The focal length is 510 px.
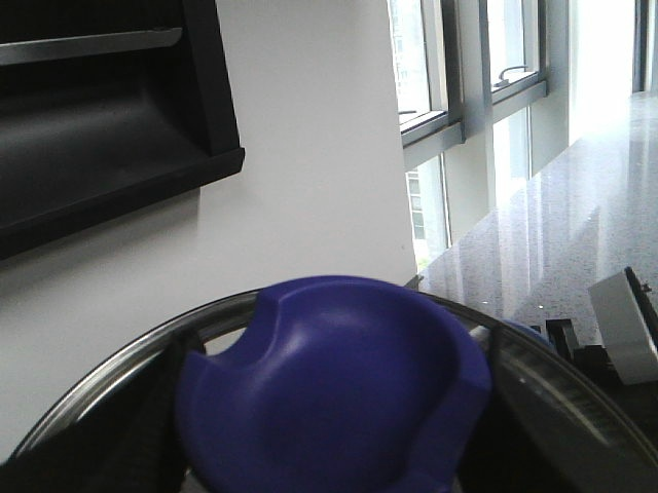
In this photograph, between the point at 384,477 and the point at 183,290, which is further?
the point at 183,290

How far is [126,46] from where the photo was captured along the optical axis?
14.91 inches

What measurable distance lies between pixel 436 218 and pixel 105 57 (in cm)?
149.8

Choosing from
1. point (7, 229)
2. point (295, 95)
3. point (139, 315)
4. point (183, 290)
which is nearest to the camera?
point (7, 229)

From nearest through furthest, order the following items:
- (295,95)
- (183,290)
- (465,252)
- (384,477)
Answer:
(384,477), (183,290), (295,95), (465,252)

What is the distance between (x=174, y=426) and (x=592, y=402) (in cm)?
13.2

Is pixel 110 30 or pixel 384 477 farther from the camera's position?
pixel 110 30

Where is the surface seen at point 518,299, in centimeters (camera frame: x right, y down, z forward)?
(28.4, 11.1, 76.5)

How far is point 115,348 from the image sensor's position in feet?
1.547

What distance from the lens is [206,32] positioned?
1.384 feet

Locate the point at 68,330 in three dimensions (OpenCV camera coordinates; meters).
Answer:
(-0.224, 0.089, 0.437)

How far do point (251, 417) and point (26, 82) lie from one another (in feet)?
1.248

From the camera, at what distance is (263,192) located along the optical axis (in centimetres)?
59.6

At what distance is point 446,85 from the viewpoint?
1596 mm

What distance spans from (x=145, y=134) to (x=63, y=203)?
0.322 feet

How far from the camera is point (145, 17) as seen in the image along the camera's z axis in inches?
15.72

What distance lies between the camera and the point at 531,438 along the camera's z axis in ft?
0.242

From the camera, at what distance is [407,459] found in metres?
0.083

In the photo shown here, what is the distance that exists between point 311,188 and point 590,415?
0.520 meters

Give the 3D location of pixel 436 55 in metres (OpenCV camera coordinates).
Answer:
(0.325, -0.518, 1.553)

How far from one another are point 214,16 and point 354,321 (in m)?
0.386

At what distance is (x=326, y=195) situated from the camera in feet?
2.232

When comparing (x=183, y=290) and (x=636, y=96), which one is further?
(x=636, y=96)
